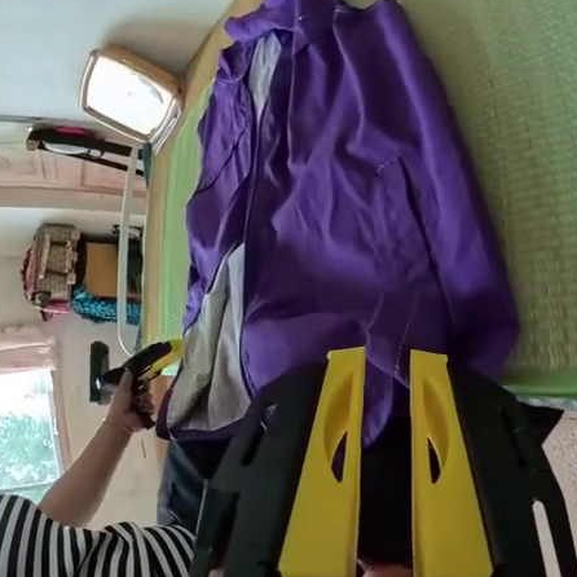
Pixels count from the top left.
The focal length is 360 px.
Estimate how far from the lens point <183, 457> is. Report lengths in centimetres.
53.3 centimetres
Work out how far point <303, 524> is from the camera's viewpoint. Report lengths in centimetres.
6.1 centimetres
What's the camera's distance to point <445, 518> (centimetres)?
5.6 centimetres
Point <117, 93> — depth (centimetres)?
103.5 centimetres
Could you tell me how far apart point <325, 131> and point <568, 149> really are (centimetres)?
24.4 centimetres
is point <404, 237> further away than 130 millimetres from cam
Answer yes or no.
yes
